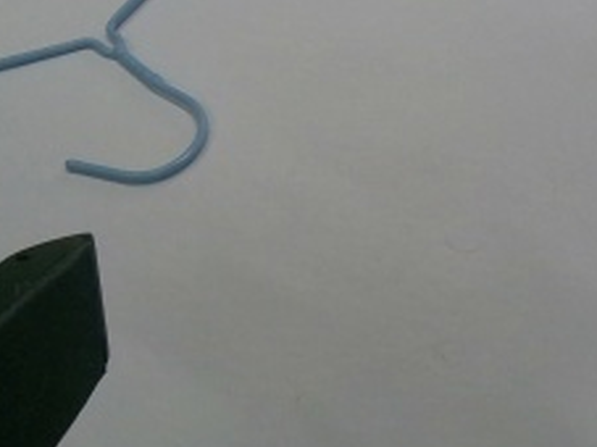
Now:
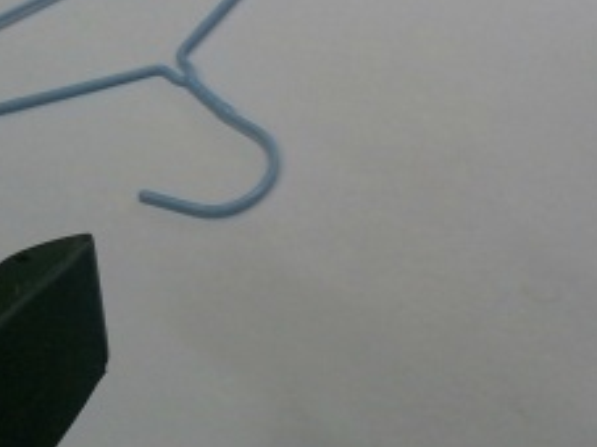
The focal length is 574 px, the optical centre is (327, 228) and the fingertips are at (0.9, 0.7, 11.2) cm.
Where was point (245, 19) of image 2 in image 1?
out of view
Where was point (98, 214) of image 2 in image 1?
[24, 184]
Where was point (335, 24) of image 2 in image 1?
out of view
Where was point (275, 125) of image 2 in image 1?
[205, 93]
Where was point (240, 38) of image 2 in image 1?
[172, 11]
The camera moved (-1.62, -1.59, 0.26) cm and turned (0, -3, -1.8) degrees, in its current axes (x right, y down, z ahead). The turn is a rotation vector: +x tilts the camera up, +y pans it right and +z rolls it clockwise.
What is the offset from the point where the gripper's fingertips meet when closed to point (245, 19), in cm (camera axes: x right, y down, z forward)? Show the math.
In image 1: out of view, so can't triangulate
Estimated depth ≈ 30.3 cm
Right of the camera = (x - centre x) * depth / focal length = (245 - 327) * 30.3 / 574 = -4.3 cm
Down from the camera = (y - centre y) * depth / focal length = (19 - 228) * 30.3 / 574 = -11.0 cm
From the fingertips = (right, down, depth) - fingertips = (-4.3, -11.0, 30.3) - (0.9, 0.7, 11.2) = (-5.2, -11.7, 19.1) cm
If I closed now, would that point be between the fingertips? no
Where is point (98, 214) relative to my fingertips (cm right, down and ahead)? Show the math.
In image 1: (24, 184)
Lens distortion: small
Without the rotation = (24, 184) rotated by (0, 3, 1.8) degrees = (63, 176)
Shift in y = 176 - 214 = -38 px
Pixels from centre = 176 - 228 = -52 px
Depth = (focal length * move down - pixels from centre * move ahead) / shift = (574 * (-1.59) - (-52) * 0.26) / (-38) = (-912.66 - (-13.52)) / (-38) = -899.14 / (-38) = 23.7 cm
Right of the camera = (x - centre x) * depth / focal length = (98 - 327) * 23.7 / 574 = -9.5 cm
Down from the camera = (y - centre y) * depth / focal length = (214 - 228) * 23.7 / 574 = -0.6 cm
From the fingertips = (right, down, depth) - fingertips = (-9.5, -0.6, 23.7) - (0.9, 0.7, 11.2) = (-10.4, -1.3, 12.5) cm
If I closed now, would that point be between the fingertips? no
